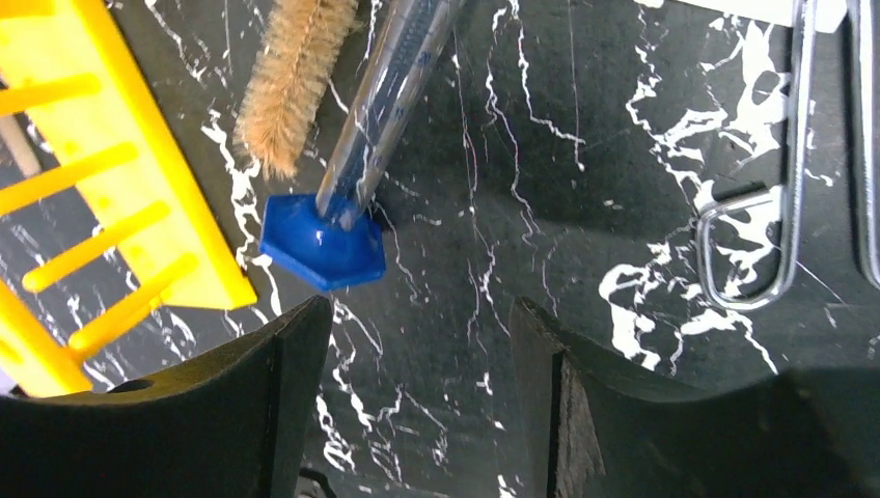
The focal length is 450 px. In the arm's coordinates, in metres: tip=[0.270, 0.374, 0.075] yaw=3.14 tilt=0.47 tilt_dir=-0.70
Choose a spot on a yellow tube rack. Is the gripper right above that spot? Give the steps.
Yellow tube rack: pixel (69, 66)
Going straight down, the gripper lands at: (469, 225)
Offset right in the image ≈ -0.186 m
Offset up in the image ≈ 0.057 m
Image right, in the arm's axes = (cos(yaw), sin(yaw)) = (cos(3.14), sin(3.14)) = (-1.000, 0.002)
Image up, in the arm's axes = (-sin(yaw), cos(yaw)) = (-0.002, -1.000)
Move = offset right · image right + offset up · image up = -0.186 · (-1.000, 0.002) + 0.057 · (-0.002, -1.000) = (0.186, -0.057) m
Goal = tip + move = (0.270, 0.374) + (0.186, -0.057) = (0.456, 0.317) m
Distance to move = √(0.186² + (-0.057)²) = 0.195 m
Lined up (within 0.02 m)? 0.195 ≥ 0.02, so no
